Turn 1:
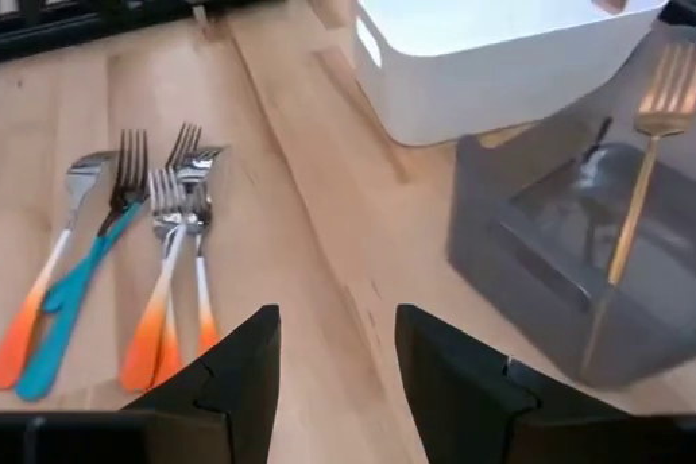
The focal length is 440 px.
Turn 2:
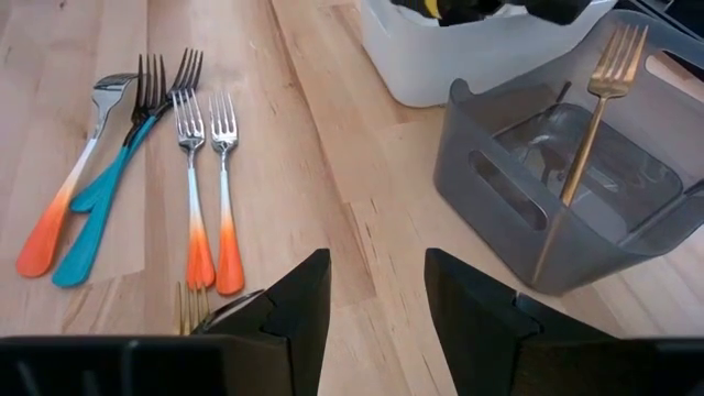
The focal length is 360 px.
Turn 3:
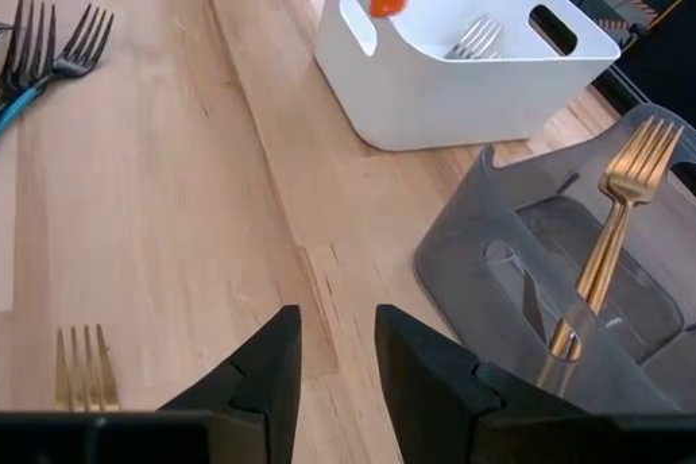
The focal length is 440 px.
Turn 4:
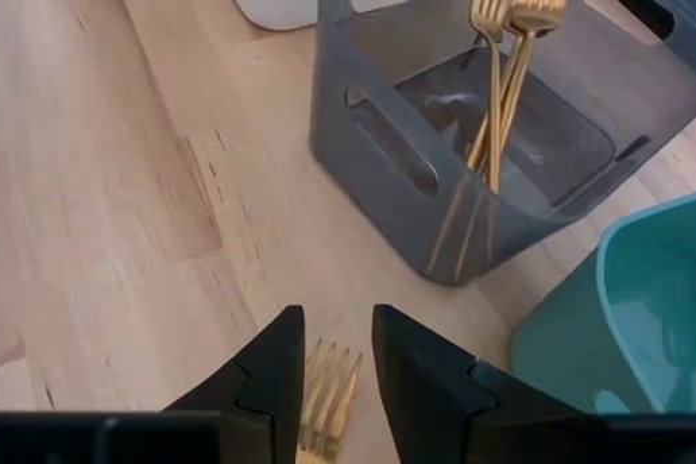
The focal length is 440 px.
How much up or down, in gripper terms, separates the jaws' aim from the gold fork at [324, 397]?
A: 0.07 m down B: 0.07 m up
A
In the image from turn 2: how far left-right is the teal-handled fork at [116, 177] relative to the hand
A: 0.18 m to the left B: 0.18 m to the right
A
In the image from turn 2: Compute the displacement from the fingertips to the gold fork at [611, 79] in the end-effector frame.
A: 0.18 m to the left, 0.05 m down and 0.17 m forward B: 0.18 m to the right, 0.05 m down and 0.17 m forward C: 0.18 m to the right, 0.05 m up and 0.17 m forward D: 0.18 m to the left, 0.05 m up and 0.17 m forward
C
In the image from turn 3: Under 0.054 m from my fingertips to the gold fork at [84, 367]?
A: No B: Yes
A
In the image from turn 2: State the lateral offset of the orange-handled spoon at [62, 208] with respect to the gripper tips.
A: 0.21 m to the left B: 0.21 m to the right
A
